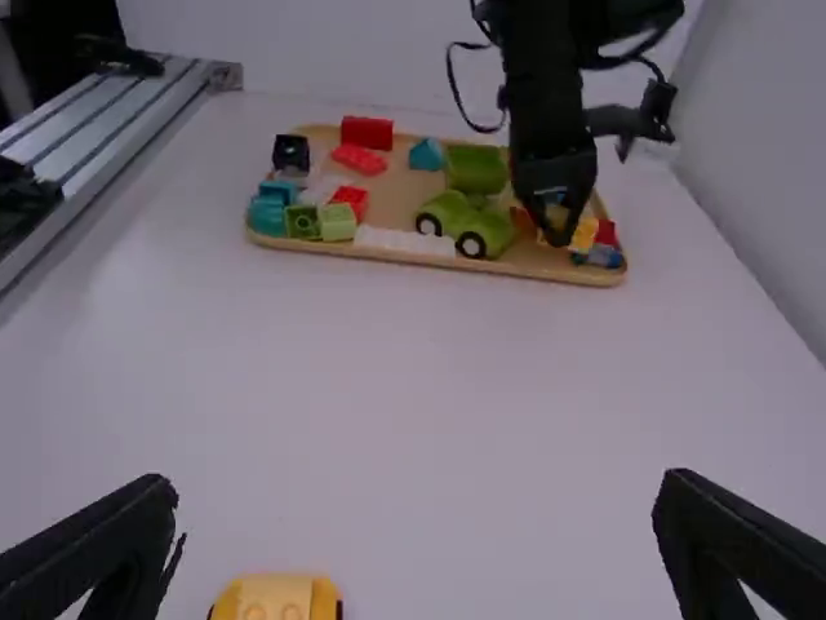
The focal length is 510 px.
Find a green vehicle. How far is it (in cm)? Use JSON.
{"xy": [480, 226], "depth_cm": 48.2}
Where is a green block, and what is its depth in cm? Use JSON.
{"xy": [474, 168], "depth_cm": 54.1}
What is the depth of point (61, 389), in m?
0.334
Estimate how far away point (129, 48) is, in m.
0.659
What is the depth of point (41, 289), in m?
0.399
